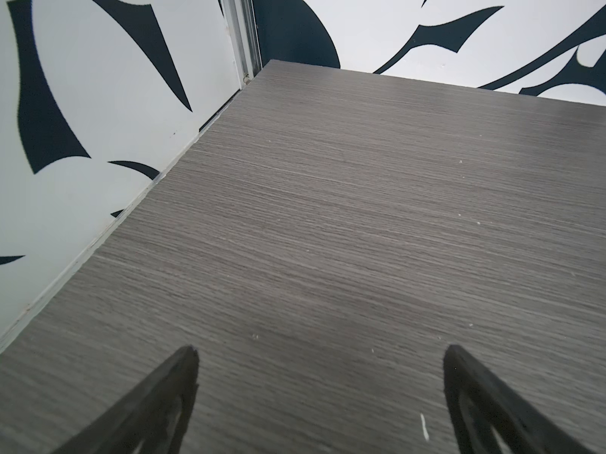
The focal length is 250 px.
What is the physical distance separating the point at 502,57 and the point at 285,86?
0.977 feet

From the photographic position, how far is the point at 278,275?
0.184m

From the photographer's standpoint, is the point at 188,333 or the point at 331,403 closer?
the point at 331,403

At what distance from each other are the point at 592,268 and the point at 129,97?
0.438m

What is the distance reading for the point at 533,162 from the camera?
0.797 feet

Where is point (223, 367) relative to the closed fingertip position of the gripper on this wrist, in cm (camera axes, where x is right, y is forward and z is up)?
(-5.0, 5.6, -2.7)

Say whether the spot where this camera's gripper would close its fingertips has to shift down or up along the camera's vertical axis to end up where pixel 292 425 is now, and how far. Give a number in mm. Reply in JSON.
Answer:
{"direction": "down", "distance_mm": 47}

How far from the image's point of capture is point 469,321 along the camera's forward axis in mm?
157

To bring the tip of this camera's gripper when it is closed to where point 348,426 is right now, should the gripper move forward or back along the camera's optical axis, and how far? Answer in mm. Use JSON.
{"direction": "forward", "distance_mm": 36}

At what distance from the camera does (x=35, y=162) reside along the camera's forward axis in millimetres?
222

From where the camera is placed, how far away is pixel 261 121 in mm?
304

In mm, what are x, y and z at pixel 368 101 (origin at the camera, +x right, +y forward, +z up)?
(87, 326, 155)

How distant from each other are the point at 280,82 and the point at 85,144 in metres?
0.240

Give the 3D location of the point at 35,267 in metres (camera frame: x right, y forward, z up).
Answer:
(-0.232, 0.235, -0.033)

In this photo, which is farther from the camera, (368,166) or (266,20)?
(266,20)

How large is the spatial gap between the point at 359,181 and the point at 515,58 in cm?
29.9

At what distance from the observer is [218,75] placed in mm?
386

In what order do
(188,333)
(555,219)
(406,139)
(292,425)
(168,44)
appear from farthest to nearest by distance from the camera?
(168,44) → (406,139) → (555,219) → (188,333) → (292,425)

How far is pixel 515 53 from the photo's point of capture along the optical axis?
31.6 cm

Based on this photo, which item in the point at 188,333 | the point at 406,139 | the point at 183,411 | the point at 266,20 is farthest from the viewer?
the point at 266,20

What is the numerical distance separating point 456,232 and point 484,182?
0.237 feet

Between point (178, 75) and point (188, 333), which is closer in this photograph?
point (188, 333)

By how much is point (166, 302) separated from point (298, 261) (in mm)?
92

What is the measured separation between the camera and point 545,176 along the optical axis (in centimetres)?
23.0

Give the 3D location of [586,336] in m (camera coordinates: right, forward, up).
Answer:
(0.174, 0.148, -0.063)

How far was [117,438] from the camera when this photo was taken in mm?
65

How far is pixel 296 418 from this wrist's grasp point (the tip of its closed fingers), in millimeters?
60
